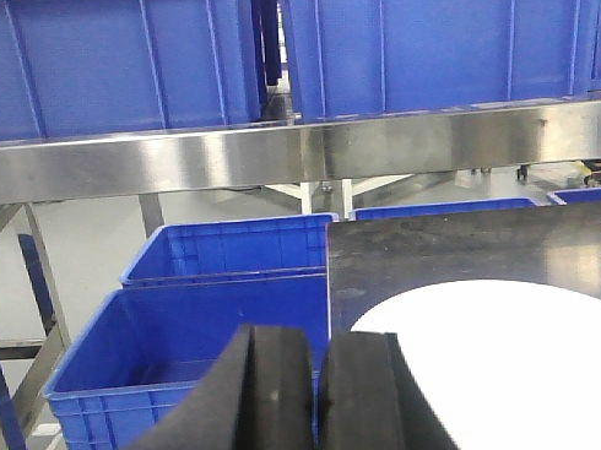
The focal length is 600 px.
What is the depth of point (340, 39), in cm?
63.6
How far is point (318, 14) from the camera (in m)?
0.627
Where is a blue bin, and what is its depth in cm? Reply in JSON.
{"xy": [379, 39], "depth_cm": 63.4}
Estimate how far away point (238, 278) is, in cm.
115.1
